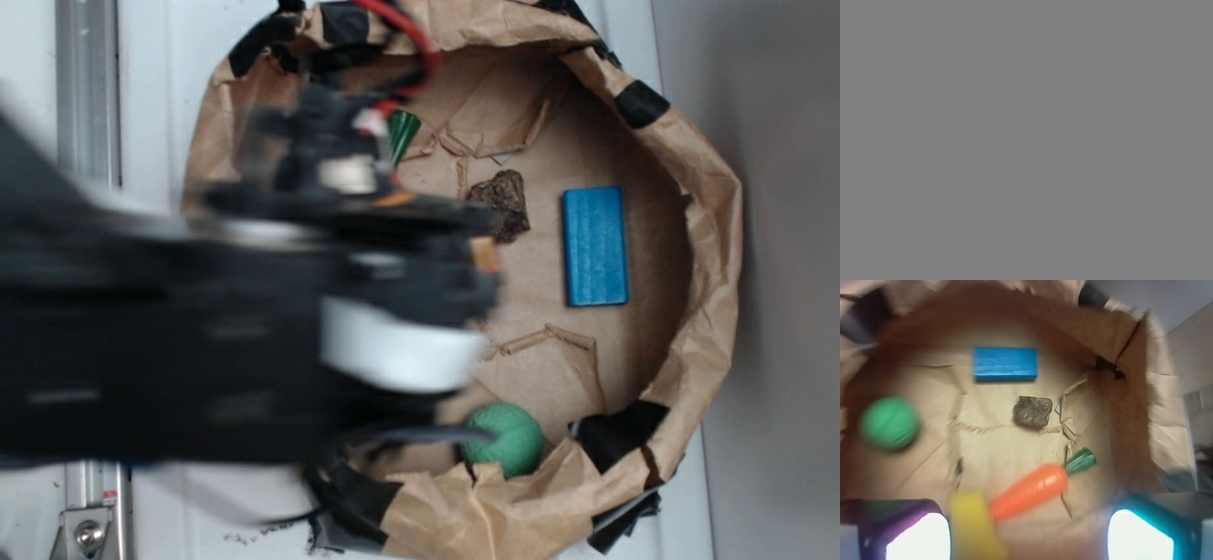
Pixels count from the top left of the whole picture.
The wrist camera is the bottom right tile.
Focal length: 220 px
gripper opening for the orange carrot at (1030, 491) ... 28 mm
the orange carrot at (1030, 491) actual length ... 78 mm
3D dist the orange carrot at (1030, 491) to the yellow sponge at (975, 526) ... 54 mm
